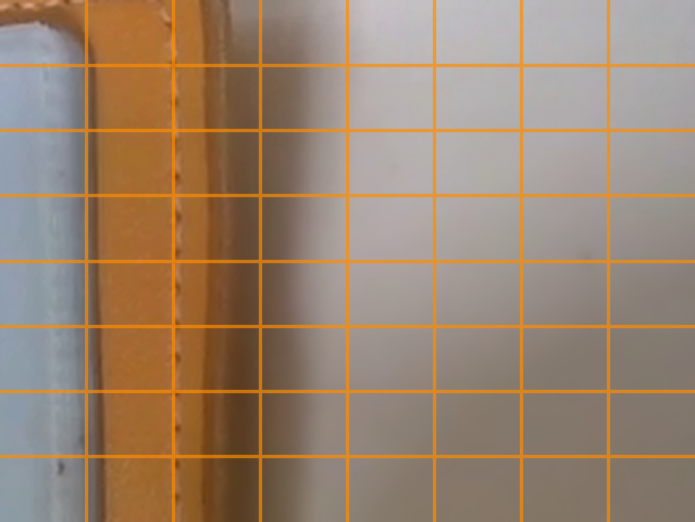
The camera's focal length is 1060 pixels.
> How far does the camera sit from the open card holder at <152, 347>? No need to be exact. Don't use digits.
Nine centimetres
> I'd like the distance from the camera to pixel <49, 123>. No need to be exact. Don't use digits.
Nine centimetres
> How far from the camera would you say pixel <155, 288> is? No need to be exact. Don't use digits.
Eight centimetres
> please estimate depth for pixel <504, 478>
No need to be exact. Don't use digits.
Eight centimetres
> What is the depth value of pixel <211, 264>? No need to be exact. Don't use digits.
Eight centimetres
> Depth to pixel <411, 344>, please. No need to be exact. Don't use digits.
Nine centimetres
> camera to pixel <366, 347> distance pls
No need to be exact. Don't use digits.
Nine centimetres
